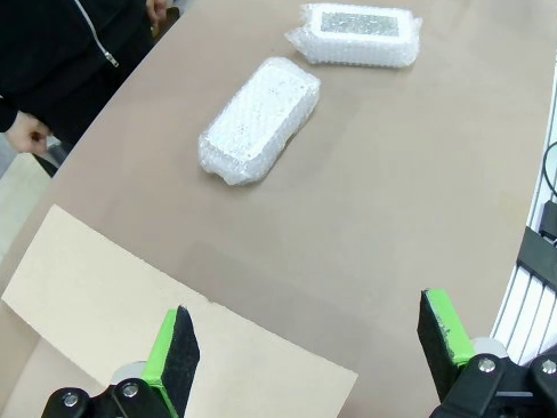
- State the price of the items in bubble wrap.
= Can't tell from the photo.
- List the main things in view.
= Two bubble-wrapped packages, a flat beige sheet, green-and-black gripper fingers, part of a person, a metal rail
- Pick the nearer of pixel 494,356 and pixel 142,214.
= pixel 494,356
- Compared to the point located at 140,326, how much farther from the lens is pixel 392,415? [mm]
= 56
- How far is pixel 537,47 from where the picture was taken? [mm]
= 563
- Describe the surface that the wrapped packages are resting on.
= A plain, flat brownish-beige tabletop
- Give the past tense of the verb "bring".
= Brought
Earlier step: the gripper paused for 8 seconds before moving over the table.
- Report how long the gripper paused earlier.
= 8 seconds
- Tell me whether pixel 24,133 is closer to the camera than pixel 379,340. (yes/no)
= No.
